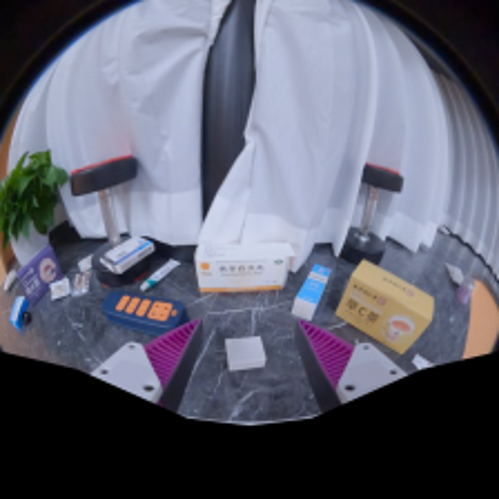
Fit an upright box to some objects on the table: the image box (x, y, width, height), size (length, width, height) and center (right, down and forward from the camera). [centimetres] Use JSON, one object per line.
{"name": "small white box", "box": [225, 336, 40, 36], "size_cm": [5.2, 4.1, 2.7], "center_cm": [-0.7, 15.0, 24.6]}
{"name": "blue white box", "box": [292, 265, 40, 56], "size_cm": [11.0, 4.1, 4.2], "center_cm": [11.9, 8.3, 35.3]}

